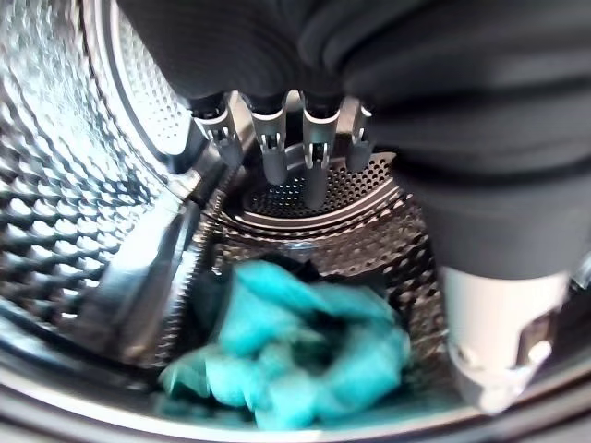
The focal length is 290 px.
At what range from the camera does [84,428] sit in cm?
9.6

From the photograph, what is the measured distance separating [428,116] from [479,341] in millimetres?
58

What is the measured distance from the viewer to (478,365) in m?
0.078

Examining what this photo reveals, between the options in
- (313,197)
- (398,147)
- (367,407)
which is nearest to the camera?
(398,147)

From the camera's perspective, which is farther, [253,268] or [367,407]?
[253,268]

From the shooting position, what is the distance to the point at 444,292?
0.077 m

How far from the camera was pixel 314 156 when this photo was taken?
157 millimetres

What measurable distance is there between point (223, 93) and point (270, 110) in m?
0.033

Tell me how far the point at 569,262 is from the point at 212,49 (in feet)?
0.292

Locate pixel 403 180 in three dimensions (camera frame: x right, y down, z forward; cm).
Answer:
(2.4, -1.4, 6.8)

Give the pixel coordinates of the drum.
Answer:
(83, 185)

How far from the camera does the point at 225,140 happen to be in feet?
0.499

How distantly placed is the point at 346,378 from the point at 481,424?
0.052m

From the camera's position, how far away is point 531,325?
6.6cm

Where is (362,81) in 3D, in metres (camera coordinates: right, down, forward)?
(0.012, -0.032, 0.059)

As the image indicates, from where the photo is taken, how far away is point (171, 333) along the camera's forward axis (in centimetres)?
14.4

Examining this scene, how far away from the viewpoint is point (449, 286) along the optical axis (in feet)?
0.241

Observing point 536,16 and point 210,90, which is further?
point 210,90
